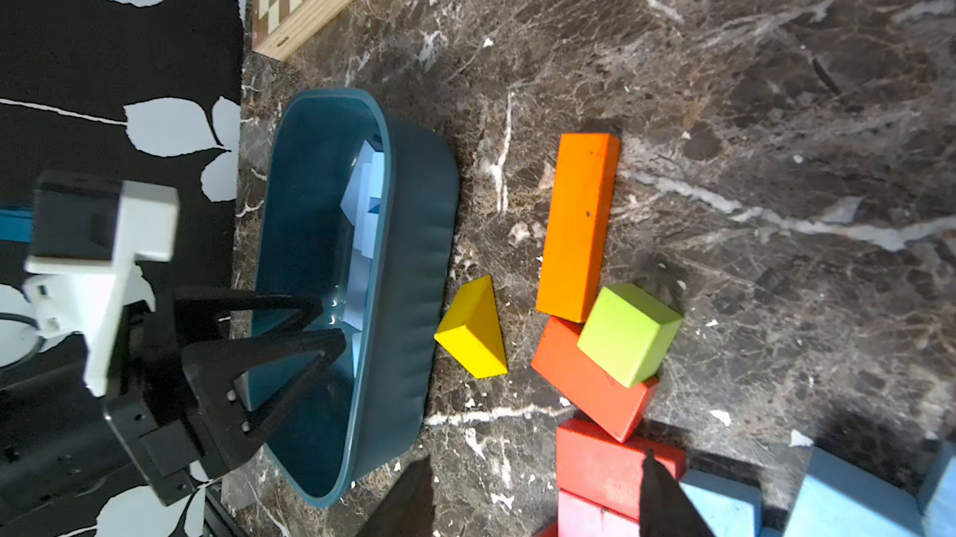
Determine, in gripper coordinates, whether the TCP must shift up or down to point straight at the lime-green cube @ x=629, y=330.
down
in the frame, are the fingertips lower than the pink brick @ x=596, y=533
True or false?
False.
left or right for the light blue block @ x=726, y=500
right
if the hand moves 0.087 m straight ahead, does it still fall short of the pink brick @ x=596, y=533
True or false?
False.
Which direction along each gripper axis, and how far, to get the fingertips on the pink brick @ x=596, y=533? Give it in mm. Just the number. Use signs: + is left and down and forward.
(-30, 115, 54)
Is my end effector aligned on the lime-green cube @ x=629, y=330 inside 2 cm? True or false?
False.
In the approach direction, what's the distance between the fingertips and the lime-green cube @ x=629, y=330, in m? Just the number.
0.077
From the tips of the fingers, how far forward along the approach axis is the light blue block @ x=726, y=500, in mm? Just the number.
40
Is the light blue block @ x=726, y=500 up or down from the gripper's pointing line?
down
